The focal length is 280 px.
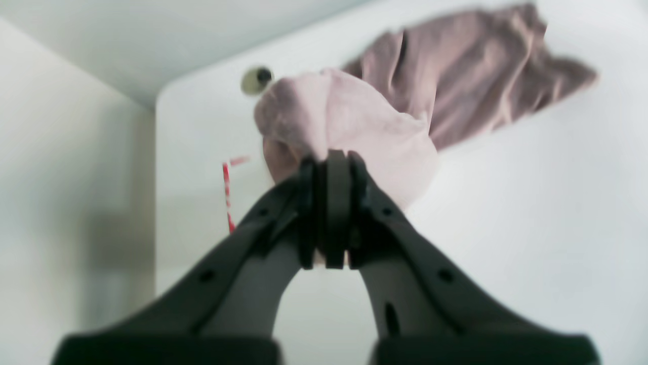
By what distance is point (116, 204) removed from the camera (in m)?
0.583

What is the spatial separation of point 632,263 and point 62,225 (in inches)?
32.53

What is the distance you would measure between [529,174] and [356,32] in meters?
0.347

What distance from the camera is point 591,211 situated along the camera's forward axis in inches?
11.97

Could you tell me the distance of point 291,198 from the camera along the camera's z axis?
96mm

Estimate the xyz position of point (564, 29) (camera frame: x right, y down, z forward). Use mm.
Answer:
(325, -215, 374)

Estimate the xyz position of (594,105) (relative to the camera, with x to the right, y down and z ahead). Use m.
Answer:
(0.329, -0.099, 0.336)

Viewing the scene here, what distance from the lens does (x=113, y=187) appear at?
23.08 inches

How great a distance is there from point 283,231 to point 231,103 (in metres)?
0.471

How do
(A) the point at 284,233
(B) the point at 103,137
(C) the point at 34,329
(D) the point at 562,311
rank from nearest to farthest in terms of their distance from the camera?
(A) the point at 284,233 → (D) the point at 562,311 → (C) the point at 34,329 → (B) the point at 103,137

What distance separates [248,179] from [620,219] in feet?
1.546

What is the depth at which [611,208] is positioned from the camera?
300 mm

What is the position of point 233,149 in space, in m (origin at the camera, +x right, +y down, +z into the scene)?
(-0.163, -0.060, 0.465)

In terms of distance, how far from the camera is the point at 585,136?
329 millimetres

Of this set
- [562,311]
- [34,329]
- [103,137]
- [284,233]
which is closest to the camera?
[284,233]

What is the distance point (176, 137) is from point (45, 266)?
305mm

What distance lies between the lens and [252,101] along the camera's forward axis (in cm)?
48.3

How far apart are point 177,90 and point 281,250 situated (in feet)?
1.924

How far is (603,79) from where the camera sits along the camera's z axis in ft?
1.119

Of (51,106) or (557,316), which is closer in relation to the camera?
(557,316)

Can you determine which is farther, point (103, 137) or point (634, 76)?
point (103, 137)

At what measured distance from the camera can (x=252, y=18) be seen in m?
0.554

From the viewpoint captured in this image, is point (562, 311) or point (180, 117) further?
point (180, 117)
